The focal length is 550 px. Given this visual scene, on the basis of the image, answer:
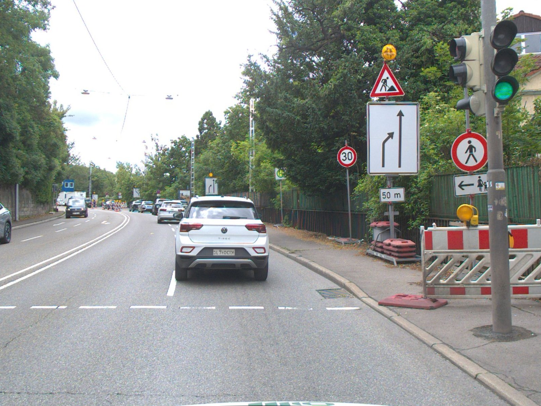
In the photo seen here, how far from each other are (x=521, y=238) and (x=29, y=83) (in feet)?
113

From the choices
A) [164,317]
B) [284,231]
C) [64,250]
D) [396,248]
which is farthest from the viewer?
[284,231]

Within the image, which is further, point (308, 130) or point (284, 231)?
point (284, 231)

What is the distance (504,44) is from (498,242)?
7.95 ft

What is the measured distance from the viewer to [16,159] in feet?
102

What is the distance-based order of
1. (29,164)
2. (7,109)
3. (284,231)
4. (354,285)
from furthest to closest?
(29,164) → (7,109) → (284,231) → (354,285)

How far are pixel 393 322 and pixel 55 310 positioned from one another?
14.7 ft

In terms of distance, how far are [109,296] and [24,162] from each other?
29186 millimetres

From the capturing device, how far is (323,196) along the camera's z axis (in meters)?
21.8

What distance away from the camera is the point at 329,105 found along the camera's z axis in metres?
17.9

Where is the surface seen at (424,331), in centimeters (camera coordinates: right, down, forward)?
(181, 144, 646)

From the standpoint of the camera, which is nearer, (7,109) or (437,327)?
(437,327)

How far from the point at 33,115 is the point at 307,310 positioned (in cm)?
3593

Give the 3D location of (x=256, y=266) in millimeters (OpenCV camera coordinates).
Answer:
(-237, 1046, 9487)

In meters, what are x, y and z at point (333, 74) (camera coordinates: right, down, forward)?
(1.99, -3.84, 17.18)

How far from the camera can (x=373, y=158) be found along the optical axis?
12659mm

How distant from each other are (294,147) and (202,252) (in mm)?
9365

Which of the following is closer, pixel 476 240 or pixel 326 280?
pixel 476 240

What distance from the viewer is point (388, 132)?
12690 millimetres

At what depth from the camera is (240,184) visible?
153 feet

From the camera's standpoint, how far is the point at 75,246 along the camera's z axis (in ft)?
57.0

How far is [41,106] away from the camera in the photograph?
38.9m

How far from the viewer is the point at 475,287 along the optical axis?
747 cm
